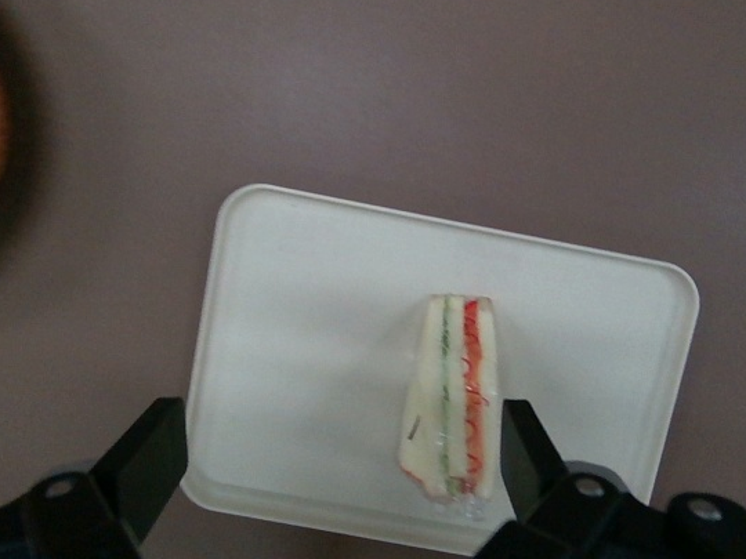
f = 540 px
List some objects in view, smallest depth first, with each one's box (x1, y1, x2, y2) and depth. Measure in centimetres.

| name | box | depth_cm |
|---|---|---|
| wrapped sandwich | [399, 294, 500, 502] | 40.6 |
| white tray | [182, 185, 699, 555] | 42.2 |

